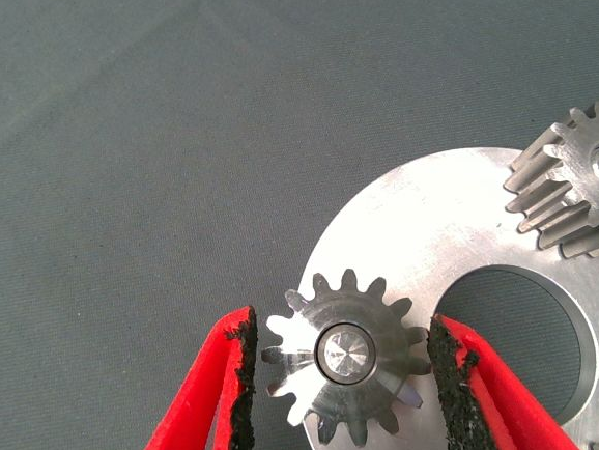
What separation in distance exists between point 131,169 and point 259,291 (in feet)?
0.219

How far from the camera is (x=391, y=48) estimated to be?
0.161m

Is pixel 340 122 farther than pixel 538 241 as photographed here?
Yes

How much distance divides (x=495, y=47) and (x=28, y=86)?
0.189 meters

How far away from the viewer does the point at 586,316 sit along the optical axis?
12.1 cm

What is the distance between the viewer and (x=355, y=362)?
0.091 m

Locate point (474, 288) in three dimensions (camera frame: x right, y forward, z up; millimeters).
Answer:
(58, 132, -21)

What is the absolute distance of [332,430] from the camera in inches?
3.57

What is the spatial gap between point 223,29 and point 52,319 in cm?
12.8

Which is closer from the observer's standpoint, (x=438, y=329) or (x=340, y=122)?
(x=438, y=329)

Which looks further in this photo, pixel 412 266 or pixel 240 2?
pixel 240 2

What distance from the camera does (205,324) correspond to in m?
0.131

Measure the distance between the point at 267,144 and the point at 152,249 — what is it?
0.182 feet

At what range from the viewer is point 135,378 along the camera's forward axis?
0.416 ft

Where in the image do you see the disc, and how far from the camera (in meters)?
[453,213], 0.132 meters

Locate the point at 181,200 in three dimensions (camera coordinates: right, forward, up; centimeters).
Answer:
(-4.2, 14.5, 0.9)

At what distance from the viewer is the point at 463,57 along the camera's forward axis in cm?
15.9

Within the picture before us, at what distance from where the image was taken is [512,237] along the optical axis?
12.9cm
